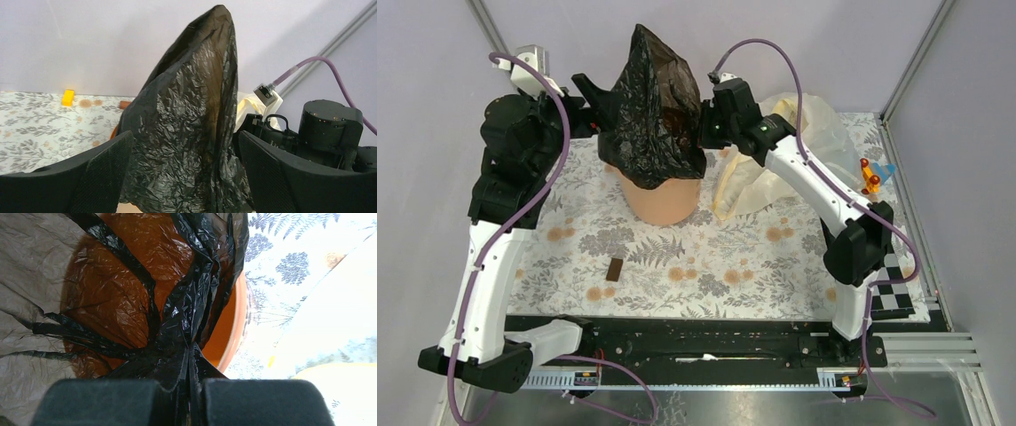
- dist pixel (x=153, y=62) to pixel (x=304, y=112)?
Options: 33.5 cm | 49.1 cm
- 49.1 cm
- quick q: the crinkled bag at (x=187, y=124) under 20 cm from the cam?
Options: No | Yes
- No
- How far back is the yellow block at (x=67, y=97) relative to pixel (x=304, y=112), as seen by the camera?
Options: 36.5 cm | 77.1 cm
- 36.5 cm
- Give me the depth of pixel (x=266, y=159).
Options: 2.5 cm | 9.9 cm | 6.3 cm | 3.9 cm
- 9.9 cm
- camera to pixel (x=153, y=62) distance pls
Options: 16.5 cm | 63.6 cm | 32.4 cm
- 63.6 cm
